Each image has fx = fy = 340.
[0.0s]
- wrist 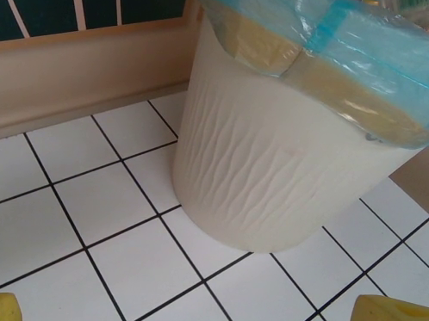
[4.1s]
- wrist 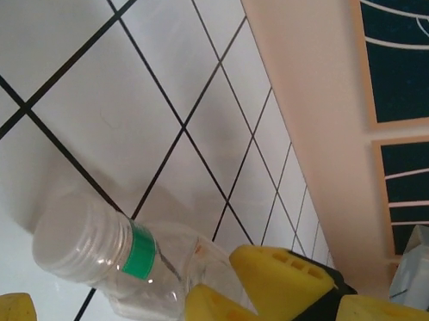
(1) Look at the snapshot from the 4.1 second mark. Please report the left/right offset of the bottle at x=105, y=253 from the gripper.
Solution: 3.7 cm to the left.
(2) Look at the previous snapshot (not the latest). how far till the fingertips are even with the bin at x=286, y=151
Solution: 20.7 cm.
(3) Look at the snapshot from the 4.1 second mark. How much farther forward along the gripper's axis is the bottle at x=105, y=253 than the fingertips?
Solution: 6.0 cm.
